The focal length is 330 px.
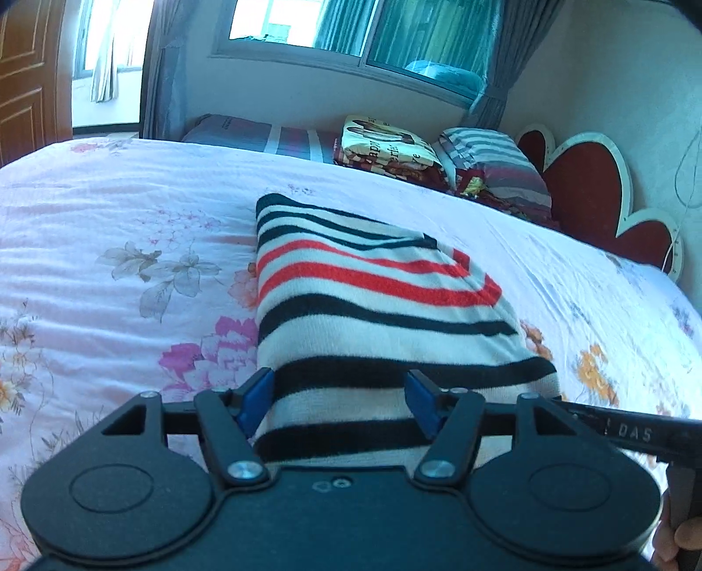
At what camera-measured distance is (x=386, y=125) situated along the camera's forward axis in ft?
5.208

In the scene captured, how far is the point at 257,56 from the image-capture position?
4.542ft

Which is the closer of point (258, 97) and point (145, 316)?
point (145, 316)

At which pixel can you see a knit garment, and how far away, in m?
(373, 299), 0.210 m

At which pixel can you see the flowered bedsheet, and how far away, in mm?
(110,264), 231 mm

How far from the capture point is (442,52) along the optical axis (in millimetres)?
2073

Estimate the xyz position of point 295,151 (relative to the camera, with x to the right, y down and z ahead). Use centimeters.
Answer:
(-20.9, -65.3, 134.3)

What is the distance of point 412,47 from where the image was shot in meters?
2.061

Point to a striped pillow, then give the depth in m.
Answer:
(492, 167), 1.333 m

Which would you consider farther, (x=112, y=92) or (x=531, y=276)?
(x=112, y=92)

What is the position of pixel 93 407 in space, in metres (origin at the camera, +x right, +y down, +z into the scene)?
(-0.149, 0.065, 0.144)

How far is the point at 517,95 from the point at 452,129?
58.7 centimetres

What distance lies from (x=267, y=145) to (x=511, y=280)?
128.6cm

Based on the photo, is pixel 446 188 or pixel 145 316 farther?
pixel 446 188

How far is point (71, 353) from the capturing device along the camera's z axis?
16.1 cm

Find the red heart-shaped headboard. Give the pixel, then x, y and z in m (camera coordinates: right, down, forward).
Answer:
(584, 193), at (1.262, -0.547, 1.296)

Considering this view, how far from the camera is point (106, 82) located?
212.2cm

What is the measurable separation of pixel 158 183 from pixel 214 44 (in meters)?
1.636

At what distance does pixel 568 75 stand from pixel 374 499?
7.851 ft

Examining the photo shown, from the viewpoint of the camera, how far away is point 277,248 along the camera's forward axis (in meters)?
0.239

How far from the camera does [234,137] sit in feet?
4.401
